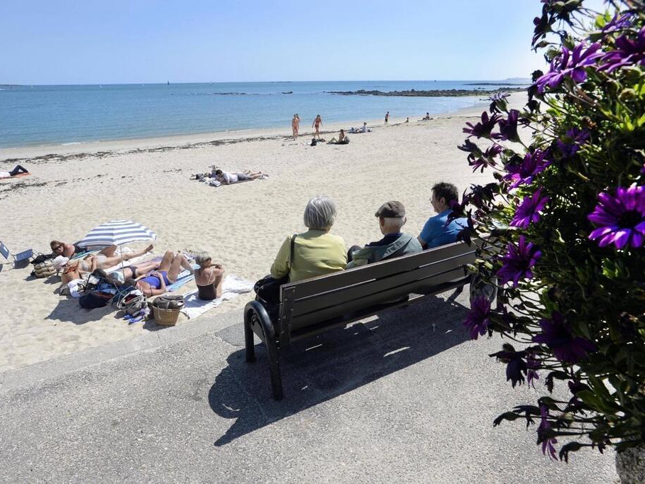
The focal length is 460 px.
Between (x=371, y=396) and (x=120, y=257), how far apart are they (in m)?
5.28

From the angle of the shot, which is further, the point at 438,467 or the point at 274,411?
the point at 274,411

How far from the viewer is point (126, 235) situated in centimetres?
630

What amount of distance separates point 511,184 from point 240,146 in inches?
899

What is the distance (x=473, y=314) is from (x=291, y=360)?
91.9 inches

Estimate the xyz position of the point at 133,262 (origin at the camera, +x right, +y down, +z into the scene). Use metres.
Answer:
(-3.01, 0.32, 7.34)

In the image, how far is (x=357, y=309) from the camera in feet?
11.7

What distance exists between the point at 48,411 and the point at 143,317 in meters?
2.24

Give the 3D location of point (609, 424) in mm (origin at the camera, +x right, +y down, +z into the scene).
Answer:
(905, 573, 1440)

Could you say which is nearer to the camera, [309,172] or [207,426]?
[207,426]

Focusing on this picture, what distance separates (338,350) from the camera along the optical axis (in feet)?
12.7

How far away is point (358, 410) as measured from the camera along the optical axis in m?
3.13

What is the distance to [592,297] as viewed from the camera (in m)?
1.26

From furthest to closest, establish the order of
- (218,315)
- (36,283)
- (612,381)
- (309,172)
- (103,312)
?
(309,172), (36,283), (103,312), (218,315), (612,381)

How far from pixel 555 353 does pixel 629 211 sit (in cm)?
46

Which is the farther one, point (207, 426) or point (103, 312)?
point (103, 312)

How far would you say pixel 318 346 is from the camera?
3950 millimetres

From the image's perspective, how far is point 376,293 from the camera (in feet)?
11.5

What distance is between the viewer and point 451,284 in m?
4.17

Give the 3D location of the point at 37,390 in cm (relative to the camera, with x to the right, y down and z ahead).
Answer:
(-212, 111, 345)

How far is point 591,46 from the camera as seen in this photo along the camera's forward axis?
1289mm

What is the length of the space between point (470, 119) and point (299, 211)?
26.2m

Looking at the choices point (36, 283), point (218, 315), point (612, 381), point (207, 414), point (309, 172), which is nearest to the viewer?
point (612, 381)
